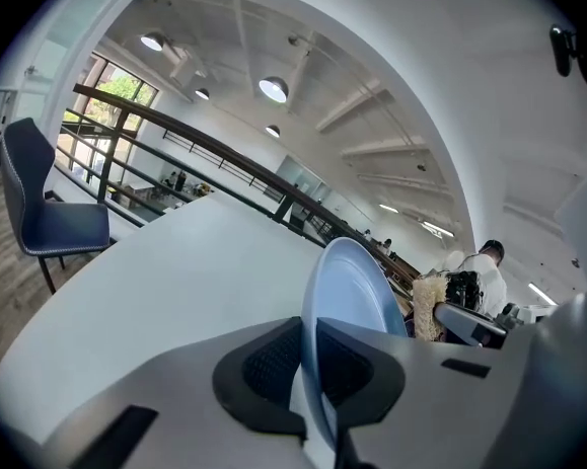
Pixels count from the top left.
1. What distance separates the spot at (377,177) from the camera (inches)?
Around 209.9 in.
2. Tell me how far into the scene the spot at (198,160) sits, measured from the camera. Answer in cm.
Around 514.9 cm.
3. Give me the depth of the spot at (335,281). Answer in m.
Around 0.161 m.
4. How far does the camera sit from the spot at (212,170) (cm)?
Around 545.4 cm.
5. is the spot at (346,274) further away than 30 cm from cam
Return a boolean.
False
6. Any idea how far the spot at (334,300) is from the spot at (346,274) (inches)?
Around 1.7 in.
